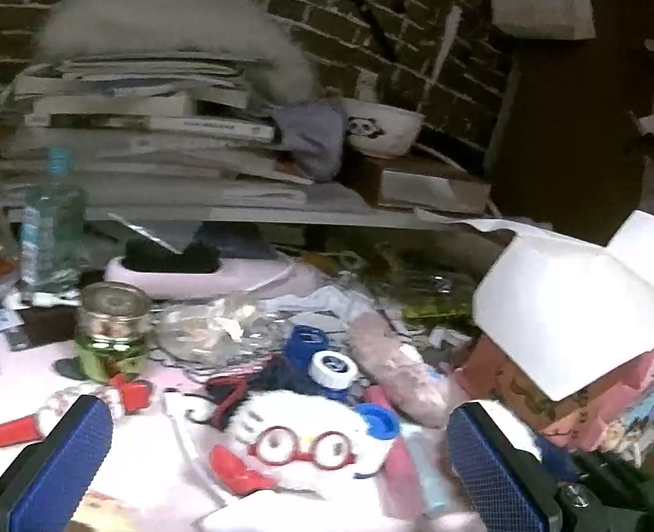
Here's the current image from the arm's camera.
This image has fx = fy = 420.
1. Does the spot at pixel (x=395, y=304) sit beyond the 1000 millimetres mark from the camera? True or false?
False
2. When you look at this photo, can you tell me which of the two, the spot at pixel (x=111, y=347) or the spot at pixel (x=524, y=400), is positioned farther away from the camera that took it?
The spot at pixel (x=524, y=400)
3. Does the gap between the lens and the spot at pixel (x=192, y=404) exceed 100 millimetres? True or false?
True
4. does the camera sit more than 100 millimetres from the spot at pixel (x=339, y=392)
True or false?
True
